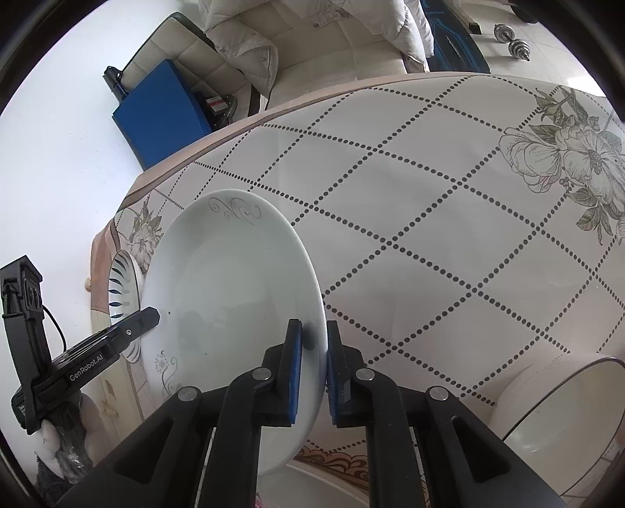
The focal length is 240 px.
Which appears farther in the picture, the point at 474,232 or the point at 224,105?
the point at 224,105

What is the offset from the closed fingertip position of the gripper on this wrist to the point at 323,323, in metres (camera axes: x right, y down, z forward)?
(0.005, -0.011, -0.024)

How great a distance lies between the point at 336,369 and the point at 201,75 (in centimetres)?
94.1

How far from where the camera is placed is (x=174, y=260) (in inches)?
7.88

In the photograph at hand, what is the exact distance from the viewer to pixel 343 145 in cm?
16.4

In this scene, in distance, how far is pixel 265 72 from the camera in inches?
21.21

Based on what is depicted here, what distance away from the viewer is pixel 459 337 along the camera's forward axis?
0.124 meters

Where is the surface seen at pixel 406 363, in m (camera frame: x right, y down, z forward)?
(0.062, 0.064, 0.139)

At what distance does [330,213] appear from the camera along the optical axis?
6.61 inches

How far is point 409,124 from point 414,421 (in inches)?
6.95

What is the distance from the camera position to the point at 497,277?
11.5 centimetres

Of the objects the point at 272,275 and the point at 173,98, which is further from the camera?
the point at 173,98

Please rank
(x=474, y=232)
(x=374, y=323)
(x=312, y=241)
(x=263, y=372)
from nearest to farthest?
(x=263, y=372) → (x=474, y=232) → (x=374, y=323) → (x=312, y=241)

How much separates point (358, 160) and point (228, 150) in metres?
0.144

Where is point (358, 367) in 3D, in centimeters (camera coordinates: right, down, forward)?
(1.8, 3.9, 8.4)

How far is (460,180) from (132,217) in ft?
1.545

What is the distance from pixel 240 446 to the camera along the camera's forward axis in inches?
1.81

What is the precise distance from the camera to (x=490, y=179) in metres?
0.116

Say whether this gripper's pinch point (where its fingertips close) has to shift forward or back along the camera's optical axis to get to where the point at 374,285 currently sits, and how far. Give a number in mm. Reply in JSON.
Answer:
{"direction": "forward", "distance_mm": 23}

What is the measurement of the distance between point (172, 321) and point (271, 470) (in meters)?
0.163

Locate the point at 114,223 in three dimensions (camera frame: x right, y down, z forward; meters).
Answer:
(-0.387, -0.083, 0.354)

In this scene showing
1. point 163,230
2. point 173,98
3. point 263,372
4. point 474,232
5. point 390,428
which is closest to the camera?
point 390,428

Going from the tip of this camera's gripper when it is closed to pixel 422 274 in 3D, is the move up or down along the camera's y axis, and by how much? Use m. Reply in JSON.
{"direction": "up", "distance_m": 0.031}

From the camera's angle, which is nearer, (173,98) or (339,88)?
(339,88)

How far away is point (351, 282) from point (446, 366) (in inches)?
3.41

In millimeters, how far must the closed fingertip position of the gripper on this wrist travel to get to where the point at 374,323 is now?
46

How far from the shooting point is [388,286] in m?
0.148
